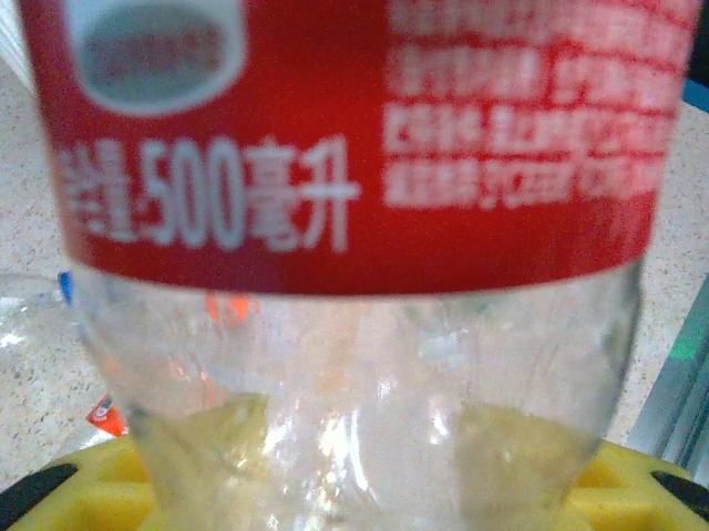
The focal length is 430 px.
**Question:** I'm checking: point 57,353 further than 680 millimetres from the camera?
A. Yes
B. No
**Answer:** B

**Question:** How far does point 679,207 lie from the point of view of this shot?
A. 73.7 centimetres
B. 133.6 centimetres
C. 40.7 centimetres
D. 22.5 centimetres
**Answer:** C

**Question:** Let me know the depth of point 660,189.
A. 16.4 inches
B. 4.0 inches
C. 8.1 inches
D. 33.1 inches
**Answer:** A

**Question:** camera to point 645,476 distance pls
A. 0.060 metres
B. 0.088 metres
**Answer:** A

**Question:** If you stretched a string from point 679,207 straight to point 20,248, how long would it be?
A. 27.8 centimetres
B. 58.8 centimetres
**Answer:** B

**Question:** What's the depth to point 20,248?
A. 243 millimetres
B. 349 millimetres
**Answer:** B

